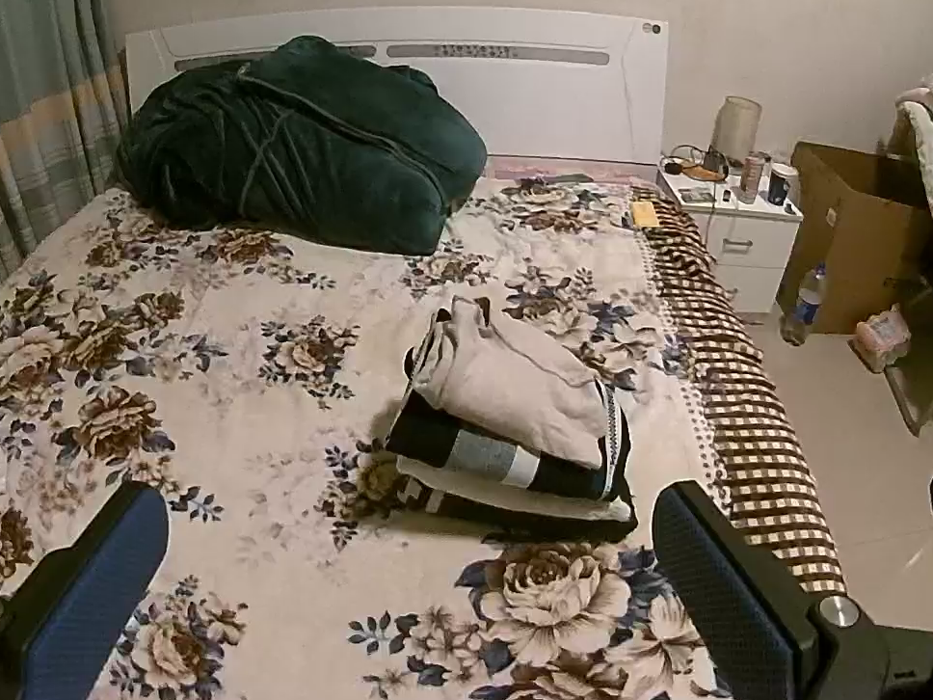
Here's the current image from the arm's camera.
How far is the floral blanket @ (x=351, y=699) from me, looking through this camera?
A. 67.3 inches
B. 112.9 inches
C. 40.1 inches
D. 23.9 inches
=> D
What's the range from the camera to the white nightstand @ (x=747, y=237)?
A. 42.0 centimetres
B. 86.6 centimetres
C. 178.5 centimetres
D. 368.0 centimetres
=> C
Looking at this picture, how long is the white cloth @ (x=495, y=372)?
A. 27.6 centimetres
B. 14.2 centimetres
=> A
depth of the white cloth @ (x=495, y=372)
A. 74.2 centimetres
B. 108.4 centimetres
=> A
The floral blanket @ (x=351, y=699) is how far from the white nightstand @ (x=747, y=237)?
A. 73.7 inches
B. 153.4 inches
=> A
